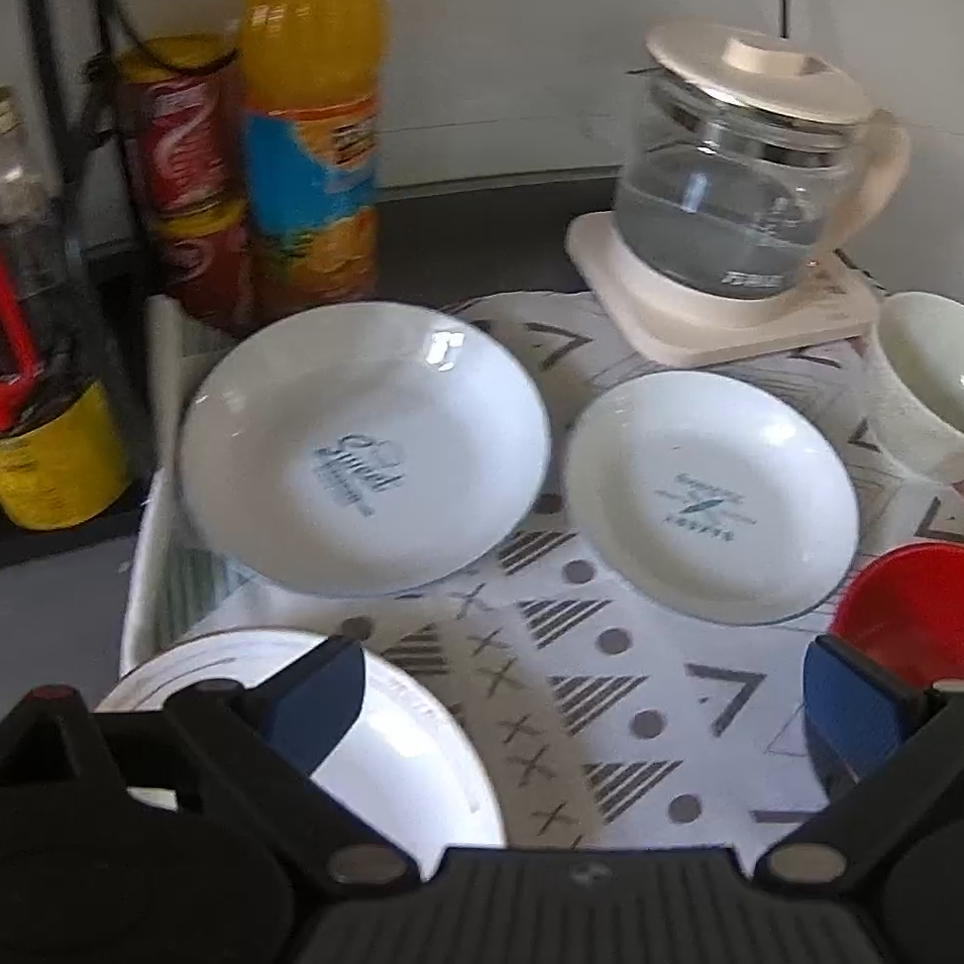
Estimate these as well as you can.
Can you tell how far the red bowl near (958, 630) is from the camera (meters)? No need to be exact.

It's roughly 0.36 m from the lens.

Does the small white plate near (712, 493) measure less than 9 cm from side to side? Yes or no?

no

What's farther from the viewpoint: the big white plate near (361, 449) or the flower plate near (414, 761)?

The big white plate is the more distant one.

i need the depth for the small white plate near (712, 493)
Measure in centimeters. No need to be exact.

It's about 43 cm away.

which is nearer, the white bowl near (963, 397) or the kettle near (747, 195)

I'd say the kettle.

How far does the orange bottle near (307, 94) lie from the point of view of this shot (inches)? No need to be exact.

Maybe 13 in.

